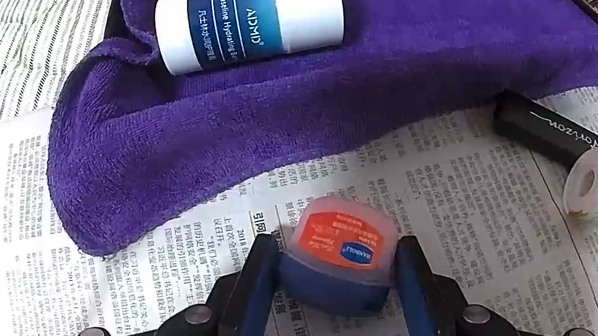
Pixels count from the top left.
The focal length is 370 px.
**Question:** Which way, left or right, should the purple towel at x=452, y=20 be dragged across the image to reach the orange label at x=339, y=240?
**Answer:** left

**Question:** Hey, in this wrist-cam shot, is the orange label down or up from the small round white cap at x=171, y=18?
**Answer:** down

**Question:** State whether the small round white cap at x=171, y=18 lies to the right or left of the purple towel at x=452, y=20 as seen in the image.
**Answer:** left

